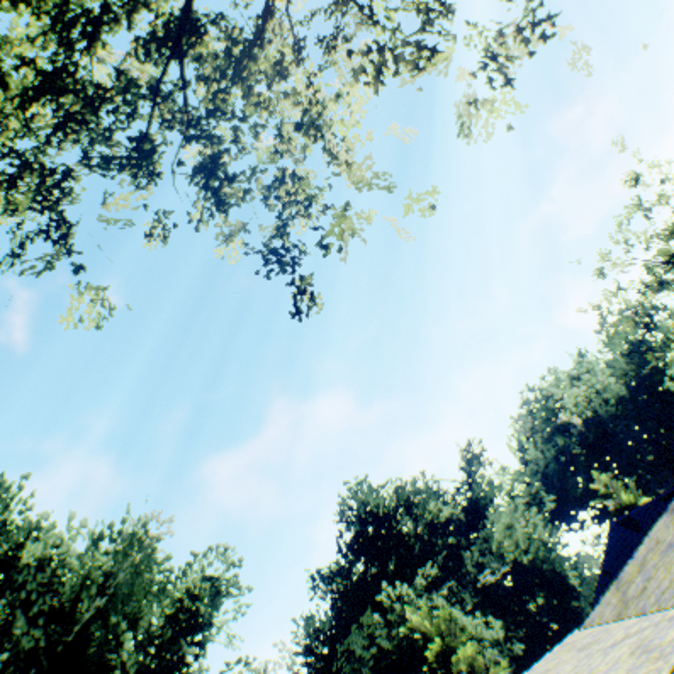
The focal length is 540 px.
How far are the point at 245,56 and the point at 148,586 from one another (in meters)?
35.7

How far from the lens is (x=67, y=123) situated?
8.61m

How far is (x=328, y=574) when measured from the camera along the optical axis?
5206cm

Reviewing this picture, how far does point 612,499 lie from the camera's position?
6834 cm

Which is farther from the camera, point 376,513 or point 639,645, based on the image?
point 376,513

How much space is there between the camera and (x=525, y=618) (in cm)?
4847

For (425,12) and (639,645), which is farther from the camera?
(639,645)

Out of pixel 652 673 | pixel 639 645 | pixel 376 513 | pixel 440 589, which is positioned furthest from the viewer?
pixel 376 513

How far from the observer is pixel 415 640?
42.1m

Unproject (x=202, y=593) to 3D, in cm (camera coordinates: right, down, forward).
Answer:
(-800, 1477, 3475)

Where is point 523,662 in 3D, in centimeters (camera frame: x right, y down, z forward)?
(1329, 2271, 4303)

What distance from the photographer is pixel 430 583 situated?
48352mm

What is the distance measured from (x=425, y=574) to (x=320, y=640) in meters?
13.0

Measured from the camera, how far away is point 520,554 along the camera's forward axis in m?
44.8

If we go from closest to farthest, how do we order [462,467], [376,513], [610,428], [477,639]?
[477,639] < [376,513] < [462,467] < [610,428]

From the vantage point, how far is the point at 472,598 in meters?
46.9

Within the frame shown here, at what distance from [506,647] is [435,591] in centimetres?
596

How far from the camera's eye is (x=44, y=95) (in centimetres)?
854

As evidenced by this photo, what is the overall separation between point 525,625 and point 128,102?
56248 mm

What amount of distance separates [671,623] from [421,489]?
49326 millimetres

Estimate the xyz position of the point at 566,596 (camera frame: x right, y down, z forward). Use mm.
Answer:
(18726, 20664, 48553)

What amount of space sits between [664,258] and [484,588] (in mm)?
30529

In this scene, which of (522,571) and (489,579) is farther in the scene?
(522,571)
